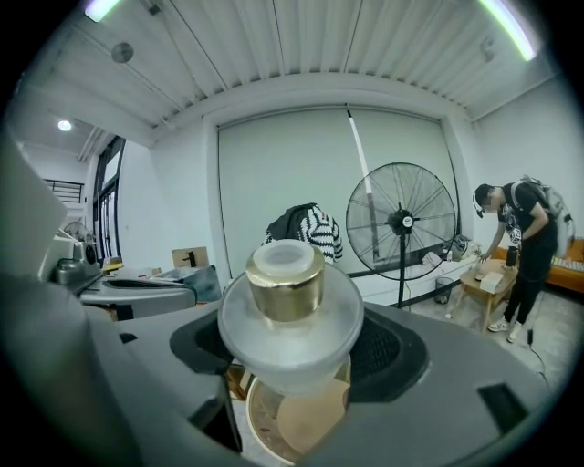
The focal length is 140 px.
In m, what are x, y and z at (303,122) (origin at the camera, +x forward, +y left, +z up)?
(1.391, -0.134, 1.334)

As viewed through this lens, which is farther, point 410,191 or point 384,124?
point 384,124

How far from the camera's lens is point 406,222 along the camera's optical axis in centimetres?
73.5

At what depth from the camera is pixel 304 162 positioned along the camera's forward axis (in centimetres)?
142.5

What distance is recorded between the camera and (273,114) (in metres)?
1.39

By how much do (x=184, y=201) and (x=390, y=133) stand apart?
8.766 feet

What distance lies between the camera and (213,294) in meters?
1.24

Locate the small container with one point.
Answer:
[287, 315]

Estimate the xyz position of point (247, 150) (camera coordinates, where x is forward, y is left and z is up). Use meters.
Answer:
(1.468, 0.529, 0.995)

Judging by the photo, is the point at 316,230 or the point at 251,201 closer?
the point at 316,230

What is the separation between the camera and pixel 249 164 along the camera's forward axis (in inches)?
58.18

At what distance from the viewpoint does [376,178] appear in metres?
0.81

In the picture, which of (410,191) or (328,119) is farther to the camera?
(328,119)

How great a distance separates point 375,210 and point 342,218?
56.1 cm

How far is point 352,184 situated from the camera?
1.40m

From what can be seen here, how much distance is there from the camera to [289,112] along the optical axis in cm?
138.9

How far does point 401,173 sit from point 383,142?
106.4 centimetres

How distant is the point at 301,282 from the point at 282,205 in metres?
1.46
